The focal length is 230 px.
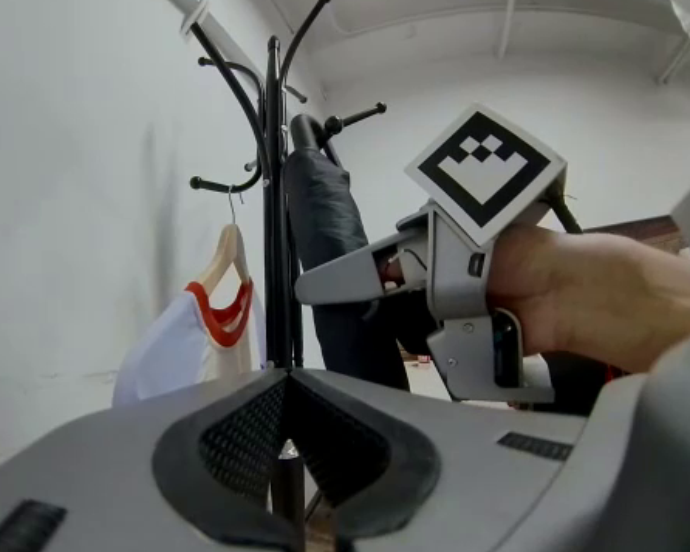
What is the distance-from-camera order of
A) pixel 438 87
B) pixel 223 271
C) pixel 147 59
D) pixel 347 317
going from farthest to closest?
pixel 438 87, pixel 147 59, pixel 223 271, pixel 347 317

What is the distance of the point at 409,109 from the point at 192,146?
1.889 m

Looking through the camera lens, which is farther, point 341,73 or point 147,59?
point 341,73

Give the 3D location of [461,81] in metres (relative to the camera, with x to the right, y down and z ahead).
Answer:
(1.126, -1.634, 1.617)

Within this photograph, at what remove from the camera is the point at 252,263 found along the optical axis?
29.92 inches

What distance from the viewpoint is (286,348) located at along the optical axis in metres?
0.305

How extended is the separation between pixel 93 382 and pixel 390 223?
174.7 cm

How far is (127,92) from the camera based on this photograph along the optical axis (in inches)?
11.00

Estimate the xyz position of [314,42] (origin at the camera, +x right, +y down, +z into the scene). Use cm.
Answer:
(-13.9, -197.9, 142.2)

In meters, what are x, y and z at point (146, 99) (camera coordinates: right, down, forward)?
(-0.458, -0.426, 0.331)

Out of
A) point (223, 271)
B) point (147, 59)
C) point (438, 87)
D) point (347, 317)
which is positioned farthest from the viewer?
point (438, 87)

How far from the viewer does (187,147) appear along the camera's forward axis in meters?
0.476

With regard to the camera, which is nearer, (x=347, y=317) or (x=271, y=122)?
(x=347, y=317)

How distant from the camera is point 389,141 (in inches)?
68.59

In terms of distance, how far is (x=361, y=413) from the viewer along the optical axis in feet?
0.248

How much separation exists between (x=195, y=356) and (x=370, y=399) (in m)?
0.157

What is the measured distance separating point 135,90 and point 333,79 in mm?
2192

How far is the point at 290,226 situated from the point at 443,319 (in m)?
0.251

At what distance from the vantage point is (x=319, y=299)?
173 mm

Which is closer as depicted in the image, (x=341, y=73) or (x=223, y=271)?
(x=223, y=271)

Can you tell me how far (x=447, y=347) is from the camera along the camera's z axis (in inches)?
5.53

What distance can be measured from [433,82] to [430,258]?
240.8cm

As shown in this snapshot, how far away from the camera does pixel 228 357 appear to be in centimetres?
25.8
